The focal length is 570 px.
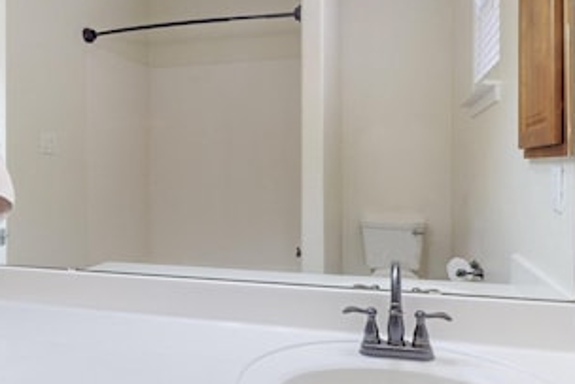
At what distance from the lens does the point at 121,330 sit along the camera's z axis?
1229mm

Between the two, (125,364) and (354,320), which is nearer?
(125,364)

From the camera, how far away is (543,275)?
1251mm

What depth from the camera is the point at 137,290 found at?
1369mm

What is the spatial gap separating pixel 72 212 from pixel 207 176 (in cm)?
40

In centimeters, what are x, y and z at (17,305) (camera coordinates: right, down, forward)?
(-70, 30, 141)

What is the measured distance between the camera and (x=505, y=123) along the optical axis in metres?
1.27

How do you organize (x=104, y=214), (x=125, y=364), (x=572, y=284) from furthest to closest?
(x=104, y=214)
(x=572, y=284)
(x=125, y=364)

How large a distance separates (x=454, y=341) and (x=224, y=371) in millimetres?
494

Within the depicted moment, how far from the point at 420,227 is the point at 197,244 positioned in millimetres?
519

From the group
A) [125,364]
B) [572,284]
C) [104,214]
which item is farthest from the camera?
[104,214]

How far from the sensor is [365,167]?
52.3 inches

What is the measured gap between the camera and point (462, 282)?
1295 millimetres

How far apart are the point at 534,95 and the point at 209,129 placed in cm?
70

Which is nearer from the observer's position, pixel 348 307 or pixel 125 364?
pixel 125 364

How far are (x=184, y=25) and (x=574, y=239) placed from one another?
0.96 metres

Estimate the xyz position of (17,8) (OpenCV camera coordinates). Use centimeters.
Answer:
(-75, -51, 146)

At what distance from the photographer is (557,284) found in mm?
1235

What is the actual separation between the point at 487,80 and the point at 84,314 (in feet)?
3.46

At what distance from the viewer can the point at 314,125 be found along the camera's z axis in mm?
1332

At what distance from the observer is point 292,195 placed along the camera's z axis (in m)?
1.35

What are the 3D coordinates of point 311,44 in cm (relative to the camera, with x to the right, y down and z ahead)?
(5, -34, 132)
